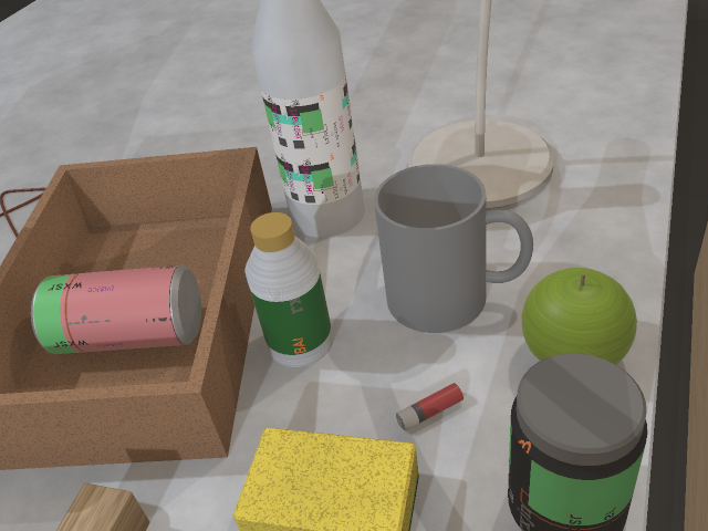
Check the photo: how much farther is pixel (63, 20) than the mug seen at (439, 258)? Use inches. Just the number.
27.6

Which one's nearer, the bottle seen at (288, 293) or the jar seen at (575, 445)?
jar

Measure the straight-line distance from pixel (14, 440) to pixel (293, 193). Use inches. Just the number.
12.3

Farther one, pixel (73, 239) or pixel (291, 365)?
pixel (73, 239)

